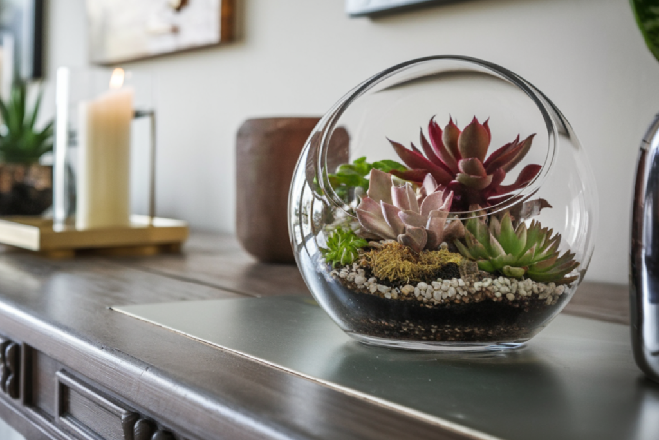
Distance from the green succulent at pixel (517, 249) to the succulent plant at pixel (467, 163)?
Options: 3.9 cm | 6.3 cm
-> 6.3 cm
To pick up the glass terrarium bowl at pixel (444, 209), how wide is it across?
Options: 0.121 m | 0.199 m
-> 0.199 m
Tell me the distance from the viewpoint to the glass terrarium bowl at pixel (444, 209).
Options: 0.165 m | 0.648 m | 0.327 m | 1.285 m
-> 0.648 m
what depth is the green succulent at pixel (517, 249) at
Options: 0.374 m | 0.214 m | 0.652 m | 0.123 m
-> 0.652 m
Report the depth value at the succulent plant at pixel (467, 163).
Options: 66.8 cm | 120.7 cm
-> 66.8 cm
